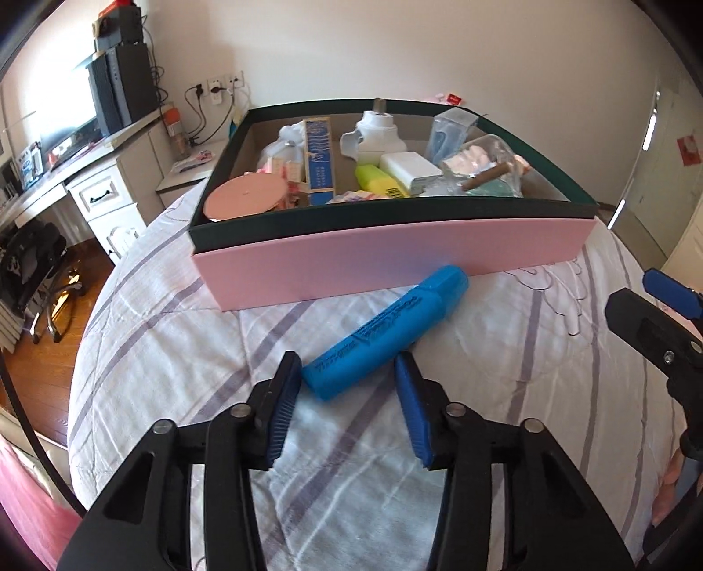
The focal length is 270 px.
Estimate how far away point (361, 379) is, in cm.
11.8
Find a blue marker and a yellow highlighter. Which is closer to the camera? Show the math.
Blue marker: at (387, 336), depth: about 11.4 cm
Yellow highlighter: at (379, 180), depth: about 19.6 cm
Comparison: 11.4 < 19.6
Closer: blue marker
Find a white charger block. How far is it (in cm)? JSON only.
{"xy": [411, 169], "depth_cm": 19.9}
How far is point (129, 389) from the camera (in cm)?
10.4
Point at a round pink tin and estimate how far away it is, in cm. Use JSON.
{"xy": [245, 198], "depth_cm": 12.0}
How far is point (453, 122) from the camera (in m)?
0.202
